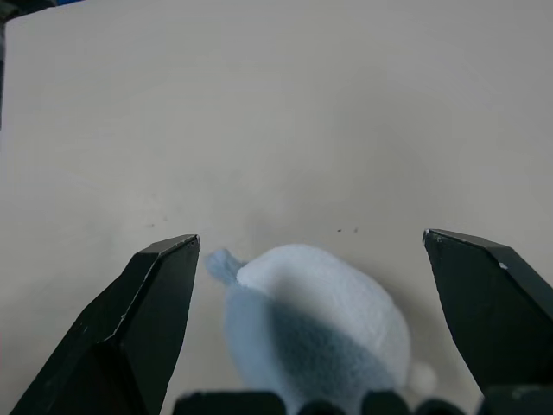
Which one is closer up, point (292, 263) or point (509, 282)? Point (509, 282)
Now find how far point (270, 326) is from point (514, 262). Give it in cm. About 8.0 cm
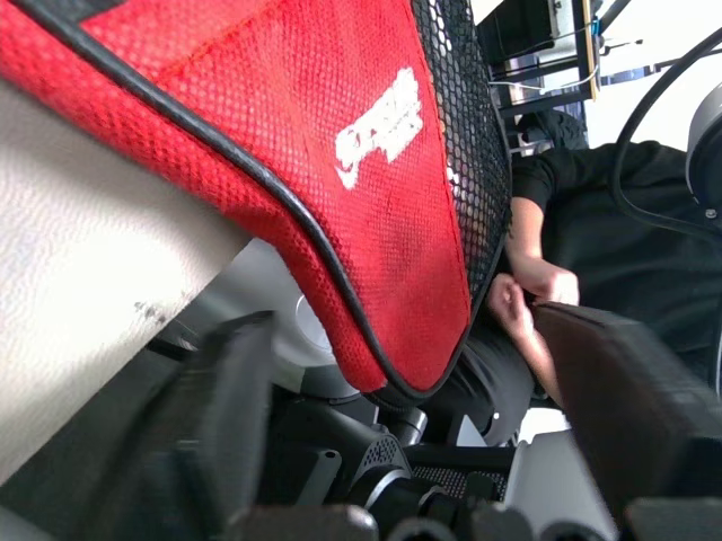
Now find how far point (678, 408) is from point (167, 37). Give it in cm. About 9.7 cm
